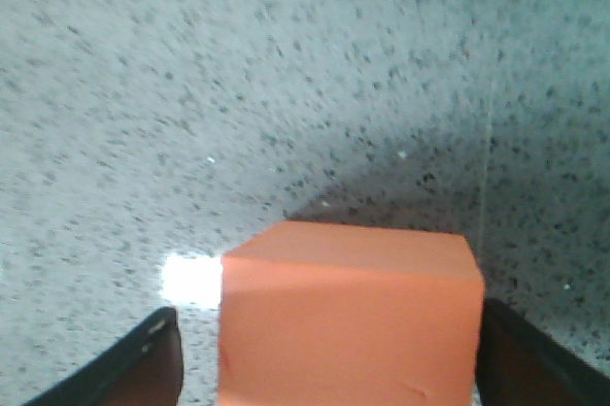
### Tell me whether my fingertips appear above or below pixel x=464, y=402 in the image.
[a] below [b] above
b

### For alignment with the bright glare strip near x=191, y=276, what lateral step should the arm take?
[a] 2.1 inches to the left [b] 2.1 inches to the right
a

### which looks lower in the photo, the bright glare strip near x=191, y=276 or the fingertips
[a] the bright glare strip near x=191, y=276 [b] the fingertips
b

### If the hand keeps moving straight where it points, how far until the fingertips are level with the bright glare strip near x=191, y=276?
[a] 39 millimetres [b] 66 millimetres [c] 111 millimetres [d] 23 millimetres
b

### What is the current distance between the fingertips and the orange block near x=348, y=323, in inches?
0.2 inches

